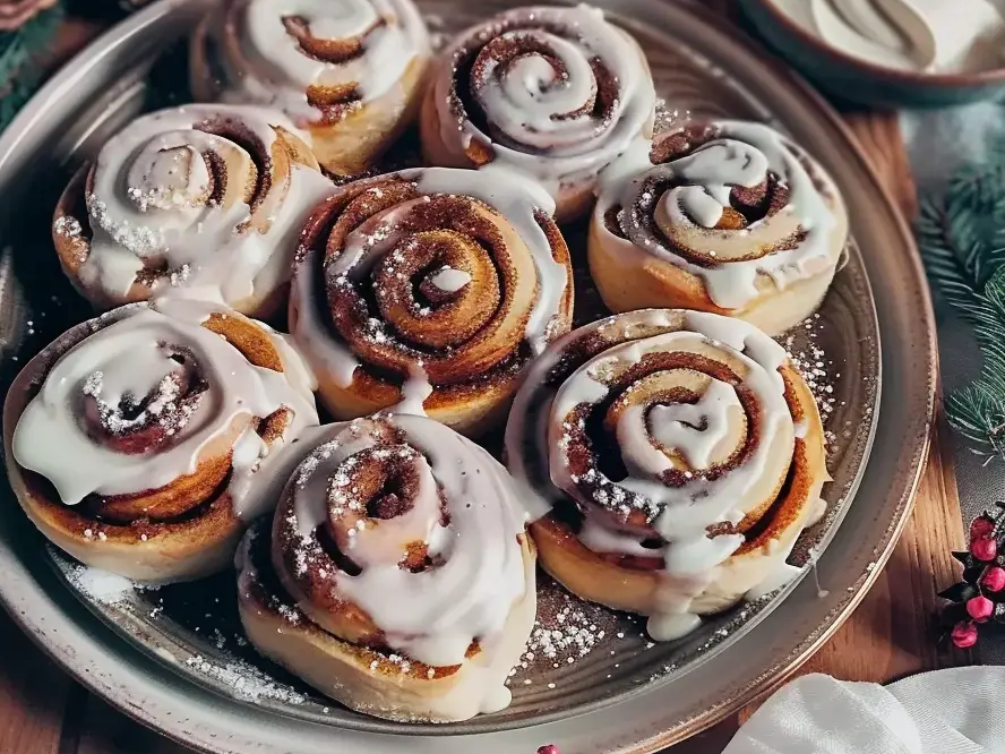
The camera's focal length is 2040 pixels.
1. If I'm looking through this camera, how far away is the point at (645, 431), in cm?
The point at (645, 431) is at a depth of 55.9 centimetres.
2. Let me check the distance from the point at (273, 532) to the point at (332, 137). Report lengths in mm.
distance from the point at (273, 532) to the point at (332, 137) is roughly 134 millimetres
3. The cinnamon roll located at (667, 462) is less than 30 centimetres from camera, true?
No
